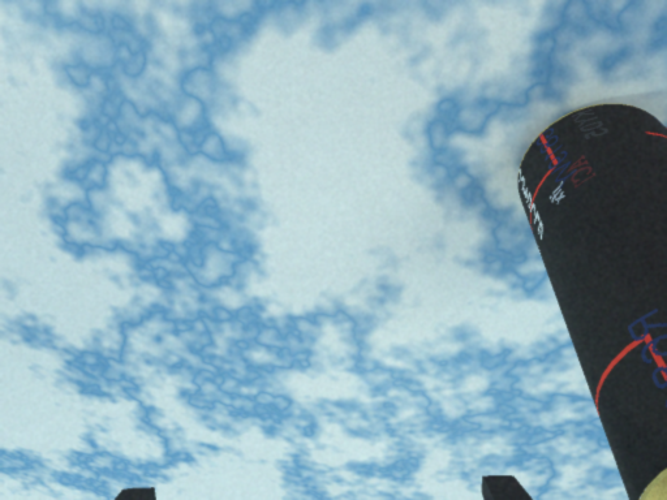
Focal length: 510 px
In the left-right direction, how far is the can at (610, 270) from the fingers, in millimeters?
Just about 69 millimeters right.
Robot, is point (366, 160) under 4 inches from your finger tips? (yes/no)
No
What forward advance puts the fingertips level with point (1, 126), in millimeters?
About 131 millimeters, forward only.
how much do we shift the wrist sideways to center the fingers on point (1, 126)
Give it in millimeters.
Approximately 131 millimeters left.
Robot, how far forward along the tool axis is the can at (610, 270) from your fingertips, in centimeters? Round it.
It's 3 centimeters.
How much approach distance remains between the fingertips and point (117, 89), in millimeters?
119 millimeters forward.
